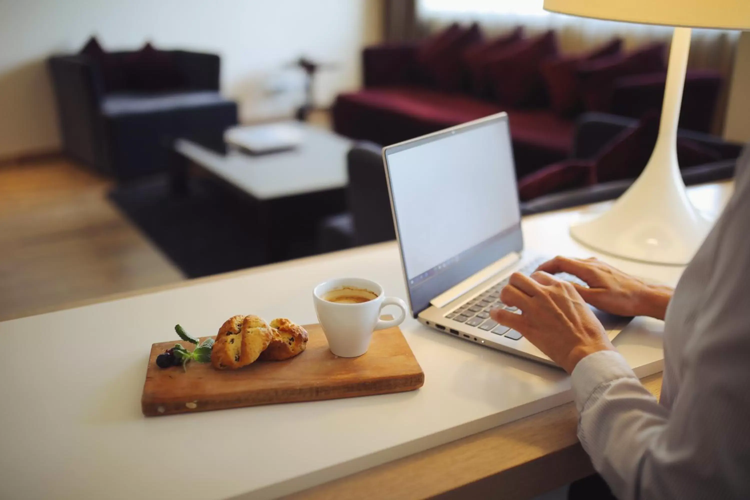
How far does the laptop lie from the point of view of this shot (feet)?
4.7 ft
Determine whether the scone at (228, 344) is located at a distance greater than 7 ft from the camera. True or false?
false
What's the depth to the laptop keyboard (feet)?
4.6 ft
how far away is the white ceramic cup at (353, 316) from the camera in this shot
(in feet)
4.0 ft
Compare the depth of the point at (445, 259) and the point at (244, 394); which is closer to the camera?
the point at (244, 394)
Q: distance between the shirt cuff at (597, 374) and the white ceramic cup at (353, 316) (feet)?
0.9 ft
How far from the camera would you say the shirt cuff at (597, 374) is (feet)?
3.8 ft
